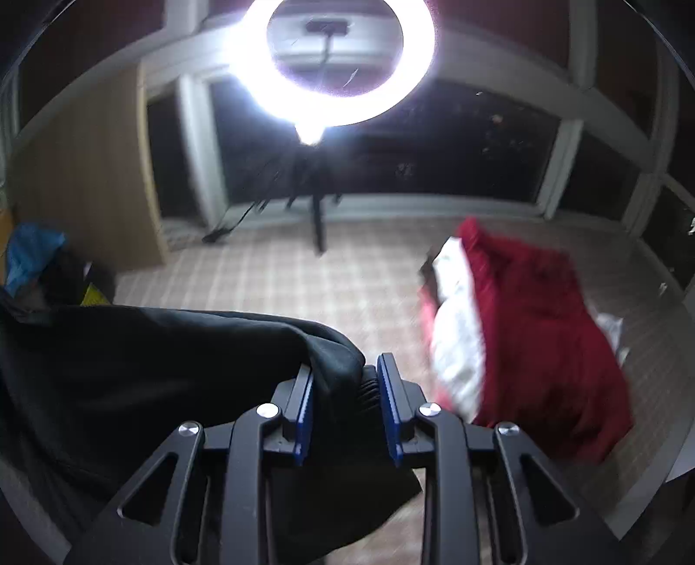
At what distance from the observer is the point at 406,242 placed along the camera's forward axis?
1.581ft

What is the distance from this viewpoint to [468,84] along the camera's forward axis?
0.368 m

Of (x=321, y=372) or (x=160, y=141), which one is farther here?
(x=160, y=141)

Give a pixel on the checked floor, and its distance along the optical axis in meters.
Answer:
[326, 283], 0.402 meters

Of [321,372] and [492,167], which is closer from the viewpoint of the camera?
[321,372]

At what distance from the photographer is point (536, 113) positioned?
40.2 cm

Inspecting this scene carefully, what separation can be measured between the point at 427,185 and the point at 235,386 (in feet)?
1.861

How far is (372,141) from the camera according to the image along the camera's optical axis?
0.469 m

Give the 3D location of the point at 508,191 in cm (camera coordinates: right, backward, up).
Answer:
(42.2, -57.1, 25.4)

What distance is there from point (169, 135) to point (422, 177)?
548mm

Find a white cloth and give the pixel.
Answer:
[456, 330]

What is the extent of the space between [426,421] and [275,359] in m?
0.077

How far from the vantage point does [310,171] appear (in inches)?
19.09

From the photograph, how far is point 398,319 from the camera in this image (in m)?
0.356

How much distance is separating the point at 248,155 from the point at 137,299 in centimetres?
34.4

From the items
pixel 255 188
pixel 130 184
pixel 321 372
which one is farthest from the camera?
pixel 255 188

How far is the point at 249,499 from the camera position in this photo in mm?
42

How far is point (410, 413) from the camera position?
0.258 ft

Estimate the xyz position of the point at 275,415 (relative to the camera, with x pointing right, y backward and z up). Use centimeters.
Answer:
(-2.3, -7.5, -4.0)

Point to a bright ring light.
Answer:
(335, 57)

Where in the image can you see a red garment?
(543, 326)
